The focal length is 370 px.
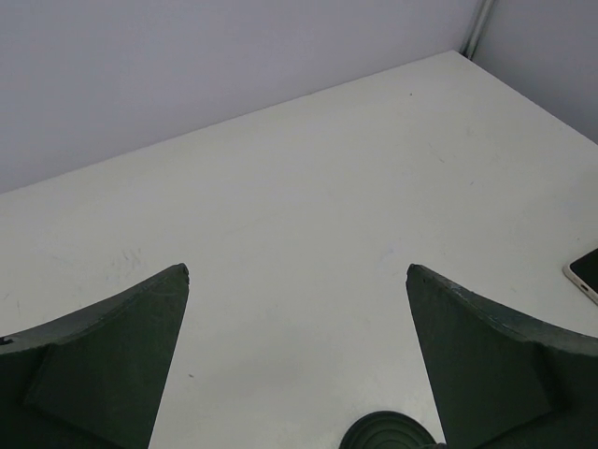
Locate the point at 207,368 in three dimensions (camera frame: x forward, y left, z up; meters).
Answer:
(0.436, 0.112, -0.164)

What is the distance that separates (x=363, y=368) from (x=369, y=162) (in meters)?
0.354

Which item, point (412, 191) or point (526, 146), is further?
point (526, 146)

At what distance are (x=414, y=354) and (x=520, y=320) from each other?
392 millimetres

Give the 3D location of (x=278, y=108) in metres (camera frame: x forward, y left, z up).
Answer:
(0.733, 0.045, 0.245)

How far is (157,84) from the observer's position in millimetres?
595

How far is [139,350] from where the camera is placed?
0.341 feet

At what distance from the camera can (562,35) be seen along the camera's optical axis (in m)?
0.709

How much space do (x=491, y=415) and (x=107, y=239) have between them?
569mm

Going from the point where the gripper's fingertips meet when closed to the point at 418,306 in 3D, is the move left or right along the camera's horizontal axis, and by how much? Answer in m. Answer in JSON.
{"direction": "right", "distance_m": 0.045}

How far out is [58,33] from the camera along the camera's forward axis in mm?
481

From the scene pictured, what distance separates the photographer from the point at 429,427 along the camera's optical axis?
400 mm

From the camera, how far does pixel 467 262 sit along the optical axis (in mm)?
525

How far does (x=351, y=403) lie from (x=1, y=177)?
0.628 m

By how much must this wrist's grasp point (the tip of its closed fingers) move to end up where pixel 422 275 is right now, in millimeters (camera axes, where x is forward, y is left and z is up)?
(-19, -45, 1)

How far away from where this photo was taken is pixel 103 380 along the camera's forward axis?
0.279 feet

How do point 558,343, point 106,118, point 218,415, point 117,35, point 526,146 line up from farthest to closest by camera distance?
point 526,146
point 106,118
point 117,35
point 218,415
point 558,343

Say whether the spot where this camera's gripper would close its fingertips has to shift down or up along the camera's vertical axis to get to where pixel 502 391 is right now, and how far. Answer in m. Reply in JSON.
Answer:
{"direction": "down", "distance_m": 0.018}

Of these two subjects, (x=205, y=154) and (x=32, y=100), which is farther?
(x=205, y=154)

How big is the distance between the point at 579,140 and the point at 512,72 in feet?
0.794

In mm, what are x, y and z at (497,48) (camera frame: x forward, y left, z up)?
(835, -452, 419)

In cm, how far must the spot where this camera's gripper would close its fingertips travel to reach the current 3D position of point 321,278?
36.4

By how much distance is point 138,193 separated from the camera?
59.9 cm

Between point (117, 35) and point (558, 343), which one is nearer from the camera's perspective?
point (558, 343)

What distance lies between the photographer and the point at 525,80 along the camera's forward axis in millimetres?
806

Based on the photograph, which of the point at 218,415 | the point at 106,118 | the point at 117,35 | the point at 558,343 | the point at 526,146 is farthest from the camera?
the point at 526,146

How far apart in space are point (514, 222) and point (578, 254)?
0.317 feet
